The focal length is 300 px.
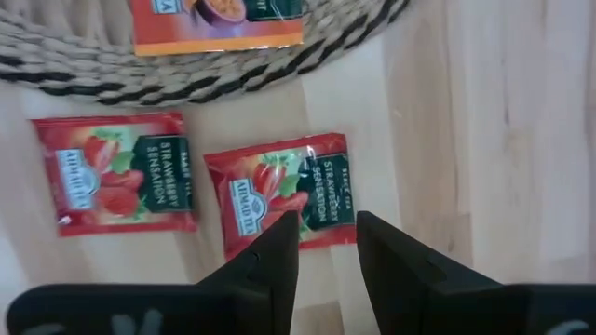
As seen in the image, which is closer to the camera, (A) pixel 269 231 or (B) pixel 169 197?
(A) pixel 269 231

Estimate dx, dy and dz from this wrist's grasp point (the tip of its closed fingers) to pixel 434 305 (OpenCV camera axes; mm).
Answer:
(15, 7, -52)

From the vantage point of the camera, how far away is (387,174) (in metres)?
0.163

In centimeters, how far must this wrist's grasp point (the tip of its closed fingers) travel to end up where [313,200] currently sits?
5.2

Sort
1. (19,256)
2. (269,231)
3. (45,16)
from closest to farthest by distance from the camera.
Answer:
1. (269,231)
2. (45,16)
3. (19,256)

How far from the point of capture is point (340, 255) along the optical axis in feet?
0.561

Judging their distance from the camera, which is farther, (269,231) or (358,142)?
(358,142)

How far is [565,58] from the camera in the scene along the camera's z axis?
155 mm

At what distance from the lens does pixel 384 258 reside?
0.080m

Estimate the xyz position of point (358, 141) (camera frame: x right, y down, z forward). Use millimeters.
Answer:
(31, -14, 158)

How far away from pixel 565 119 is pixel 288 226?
168 millimetres

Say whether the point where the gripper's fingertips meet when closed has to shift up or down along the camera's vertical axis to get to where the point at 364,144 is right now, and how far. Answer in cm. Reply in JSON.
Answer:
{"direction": "up", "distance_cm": 3.1}

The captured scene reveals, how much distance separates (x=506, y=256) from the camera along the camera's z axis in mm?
177

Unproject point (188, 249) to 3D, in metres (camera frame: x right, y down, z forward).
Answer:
(-0.060, 0.044, 0.165)

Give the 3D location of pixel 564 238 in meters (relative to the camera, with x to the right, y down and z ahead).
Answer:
(0.156, 0.041, 0.177)

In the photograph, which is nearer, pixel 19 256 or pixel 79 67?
pixel 79 67

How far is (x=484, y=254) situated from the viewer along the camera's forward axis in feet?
0.578

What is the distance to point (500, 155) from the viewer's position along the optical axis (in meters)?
0.164

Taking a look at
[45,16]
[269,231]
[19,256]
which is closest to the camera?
[269,231]

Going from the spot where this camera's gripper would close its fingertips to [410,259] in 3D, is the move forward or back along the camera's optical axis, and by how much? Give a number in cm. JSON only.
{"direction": "back", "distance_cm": 3.9}

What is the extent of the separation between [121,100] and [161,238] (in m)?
0.074

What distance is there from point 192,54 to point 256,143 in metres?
0.051

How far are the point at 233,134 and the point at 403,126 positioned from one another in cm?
8.8

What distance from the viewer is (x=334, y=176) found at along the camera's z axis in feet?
0.523

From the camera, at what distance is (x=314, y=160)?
0.157 meters

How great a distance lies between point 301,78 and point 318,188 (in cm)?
5.6

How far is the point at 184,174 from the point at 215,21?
0.074m
